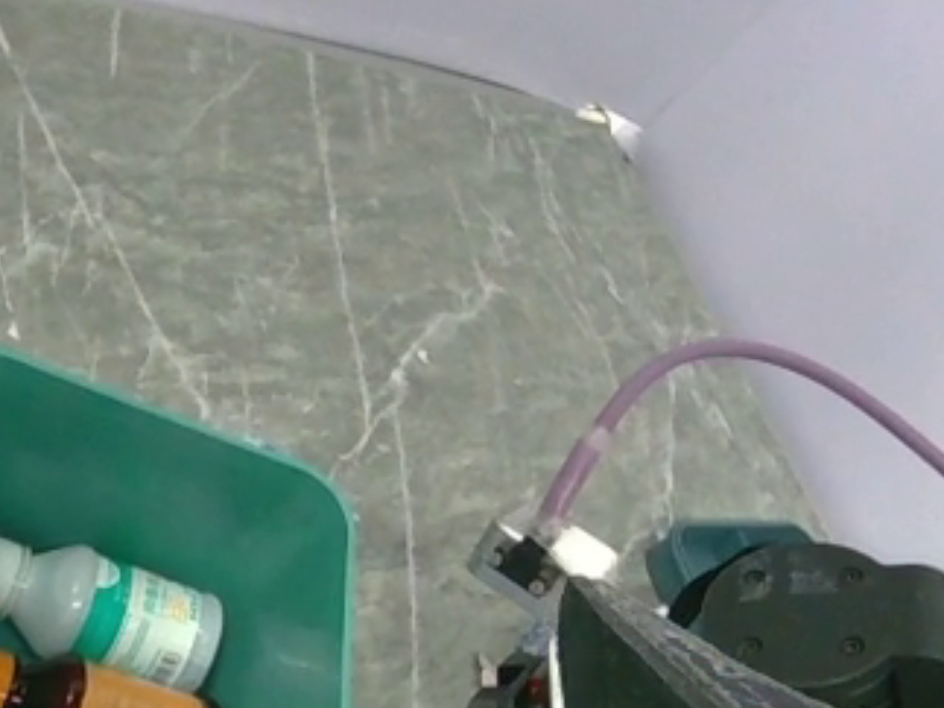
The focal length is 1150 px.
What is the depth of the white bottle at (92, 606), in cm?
43.7
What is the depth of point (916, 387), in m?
0.846
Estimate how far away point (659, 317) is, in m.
0.872
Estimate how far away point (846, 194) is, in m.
0.886
